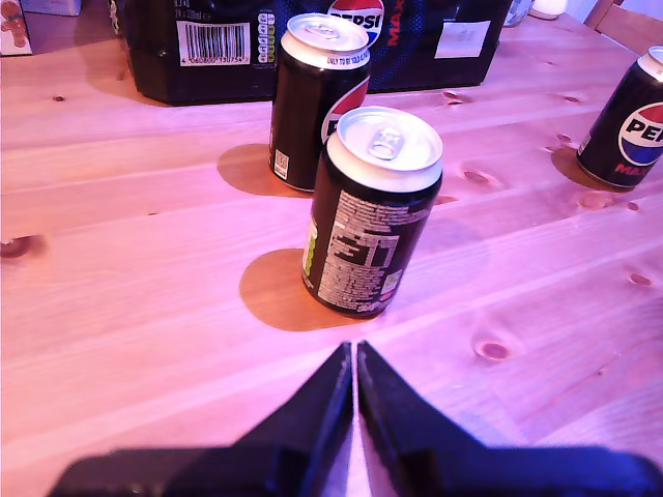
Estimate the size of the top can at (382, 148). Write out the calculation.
True span ~ 4.9 cm
Edge pixels: (330, 138), (440, 160)
Apparent span = sqrt((440 - 330)**2 + (160 - 138)**2) = 112 px
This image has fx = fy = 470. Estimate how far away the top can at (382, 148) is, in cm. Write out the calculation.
Distance from the camera = focal length * true span / apparent span = 470 * 4.9 / 112 = 20.6 cm
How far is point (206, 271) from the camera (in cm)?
28.3
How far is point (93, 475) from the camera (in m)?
0.055
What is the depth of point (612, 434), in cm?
25.1
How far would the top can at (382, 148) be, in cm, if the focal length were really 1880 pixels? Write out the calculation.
Distance from the camera = focal length * true span / apparent span = 1880 * 4.9 / 112 = 82.2 cm
